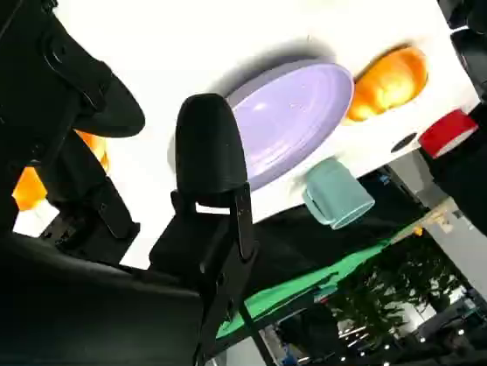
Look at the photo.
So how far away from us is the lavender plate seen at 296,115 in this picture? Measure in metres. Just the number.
0.376
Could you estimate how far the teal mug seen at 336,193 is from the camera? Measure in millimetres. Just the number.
529
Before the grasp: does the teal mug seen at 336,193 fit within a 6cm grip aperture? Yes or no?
No.
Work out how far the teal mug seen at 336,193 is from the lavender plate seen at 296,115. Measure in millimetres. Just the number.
199
